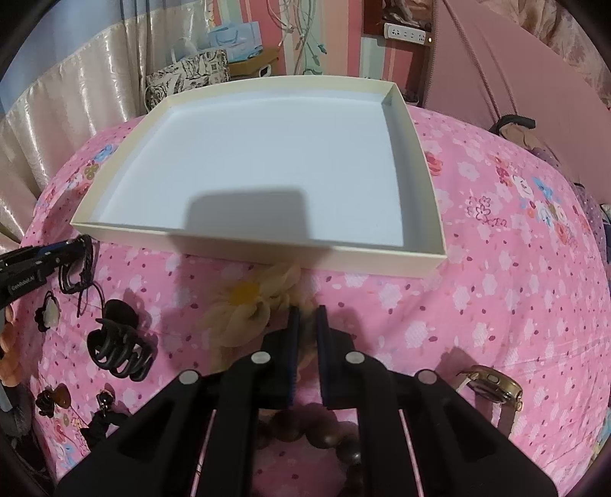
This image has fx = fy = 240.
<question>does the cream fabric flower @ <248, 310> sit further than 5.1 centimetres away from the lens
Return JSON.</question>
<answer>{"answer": true}</answer>
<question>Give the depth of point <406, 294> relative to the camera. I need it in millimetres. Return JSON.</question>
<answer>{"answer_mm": 137}</answer>
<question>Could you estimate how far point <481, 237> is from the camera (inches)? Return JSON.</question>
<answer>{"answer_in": 5.8}</answer>
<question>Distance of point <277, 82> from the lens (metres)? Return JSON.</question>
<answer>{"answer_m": 0.236}</answer>
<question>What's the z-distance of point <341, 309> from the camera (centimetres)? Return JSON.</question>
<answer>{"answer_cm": 13.7}</answer>
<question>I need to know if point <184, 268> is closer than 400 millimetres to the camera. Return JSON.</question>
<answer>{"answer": true}</answer>
